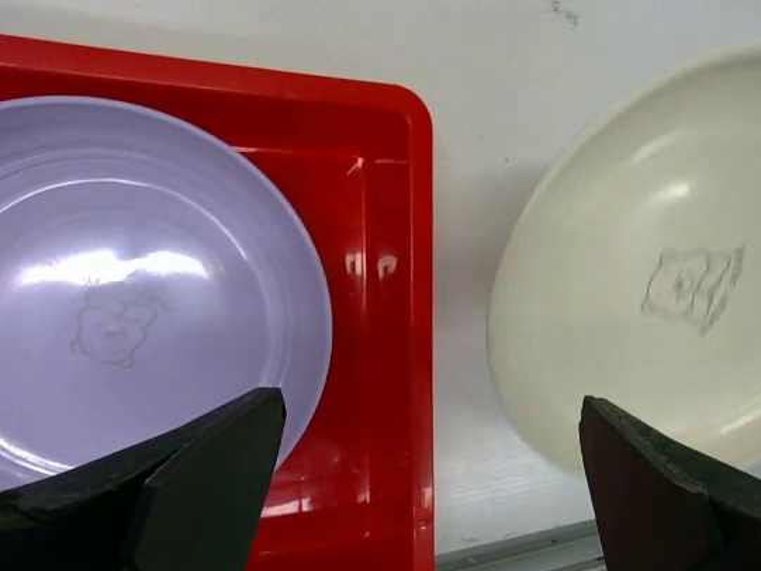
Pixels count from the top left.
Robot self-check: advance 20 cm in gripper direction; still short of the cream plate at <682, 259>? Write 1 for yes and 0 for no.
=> 0
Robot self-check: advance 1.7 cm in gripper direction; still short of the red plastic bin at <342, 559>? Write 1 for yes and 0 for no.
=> 1
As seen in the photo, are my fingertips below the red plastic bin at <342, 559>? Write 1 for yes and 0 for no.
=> 0
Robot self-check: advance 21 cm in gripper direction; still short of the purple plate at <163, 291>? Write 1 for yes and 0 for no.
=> 0
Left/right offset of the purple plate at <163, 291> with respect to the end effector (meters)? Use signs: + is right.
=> -0.134
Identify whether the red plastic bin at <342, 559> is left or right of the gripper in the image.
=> left
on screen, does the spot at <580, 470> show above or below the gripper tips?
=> below
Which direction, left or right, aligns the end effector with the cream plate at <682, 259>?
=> right
